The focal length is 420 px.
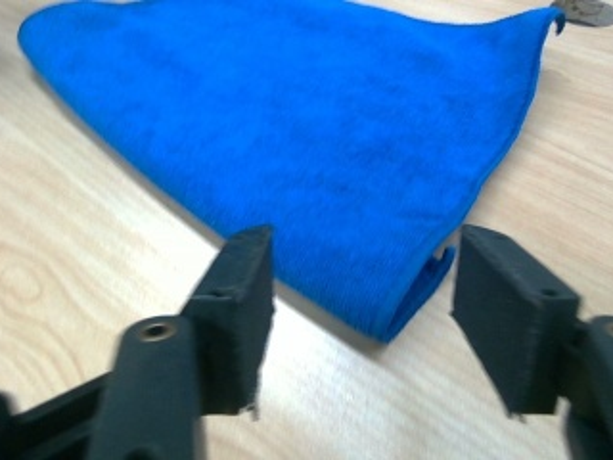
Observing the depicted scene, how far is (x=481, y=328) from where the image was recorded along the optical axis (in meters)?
0.08

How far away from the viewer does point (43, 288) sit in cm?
18.1

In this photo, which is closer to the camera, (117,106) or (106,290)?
(106,290)

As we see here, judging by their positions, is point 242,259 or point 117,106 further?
point 117,106

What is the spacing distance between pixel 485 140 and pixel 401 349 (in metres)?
0.12

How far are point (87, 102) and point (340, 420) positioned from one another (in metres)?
0.22

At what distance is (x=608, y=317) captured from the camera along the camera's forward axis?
6.6cm

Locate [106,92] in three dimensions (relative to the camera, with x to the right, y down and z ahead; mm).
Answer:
(-116, -80, 247)

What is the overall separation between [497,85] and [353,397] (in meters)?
0.19

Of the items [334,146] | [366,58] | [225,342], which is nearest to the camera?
[225,342]

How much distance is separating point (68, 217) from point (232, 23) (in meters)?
0.18

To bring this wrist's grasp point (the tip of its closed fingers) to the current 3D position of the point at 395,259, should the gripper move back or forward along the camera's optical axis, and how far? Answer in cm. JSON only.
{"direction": "forward", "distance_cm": 4.9}

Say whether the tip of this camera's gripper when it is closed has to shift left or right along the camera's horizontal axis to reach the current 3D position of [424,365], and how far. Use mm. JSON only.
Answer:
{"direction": "right", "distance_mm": 27}

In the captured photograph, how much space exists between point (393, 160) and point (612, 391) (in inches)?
6.31

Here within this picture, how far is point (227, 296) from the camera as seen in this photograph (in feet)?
0.23

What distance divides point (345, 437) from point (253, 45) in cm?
24.3

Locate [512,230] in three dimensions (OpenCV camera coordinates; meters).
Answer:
(0.092, 0.000, 0.181)

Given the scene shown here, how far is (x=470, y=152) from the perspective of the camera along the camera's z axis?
0.671ft

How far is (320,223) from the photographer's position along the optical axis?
17.7 cm

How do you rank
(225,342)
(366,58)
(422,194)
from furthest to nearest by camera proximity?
(366,58) > (422,194) > (225,342)

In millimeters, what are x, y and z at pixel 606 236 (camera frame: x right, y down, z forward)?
(132, 3, 175)

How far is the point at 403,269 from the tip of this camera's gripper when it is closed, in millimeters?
50

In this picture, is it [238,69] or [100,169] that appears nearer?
[100,169]

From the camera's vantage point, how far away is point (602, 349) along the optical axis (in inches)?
2.30

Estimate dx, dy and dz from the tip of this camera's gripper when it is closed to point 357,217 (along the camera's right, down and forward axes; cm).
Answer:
(0.7, -1.2, 6.8)

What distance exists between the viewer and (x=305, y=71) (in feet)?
0.84

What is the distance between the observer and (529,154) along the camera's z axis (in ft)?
0.69
